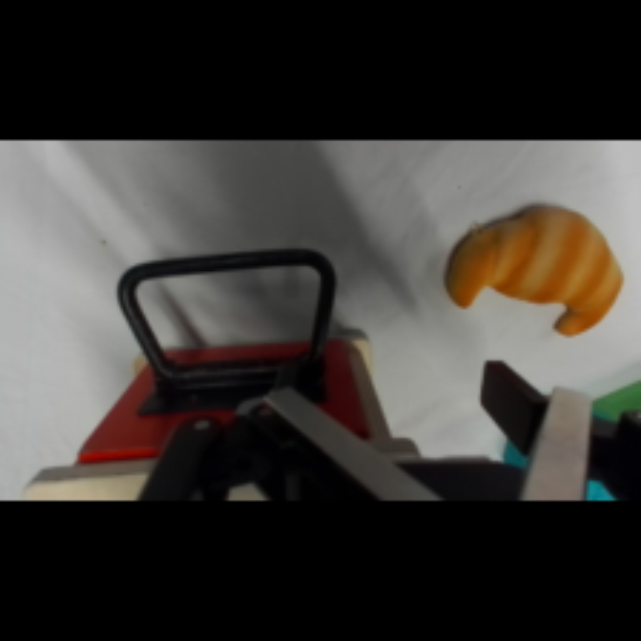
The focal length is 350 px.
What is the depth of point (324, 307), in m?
0.169
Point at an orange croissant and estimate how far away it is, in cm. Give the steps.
Location: (545, 256)
Opposite edges: (461, 244), (619, 286)
Size in the image = sqrt((619 - 461)^2 + (286 - 244)^2) = 163 px
Actual size: about 10.2 cm
Distance from the camera = focal length * actual size / size in the image = 350 * 10.2 / 163 = 21.9 cm
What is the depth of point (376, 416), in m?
0.158
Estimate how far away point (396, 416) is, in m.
0.265
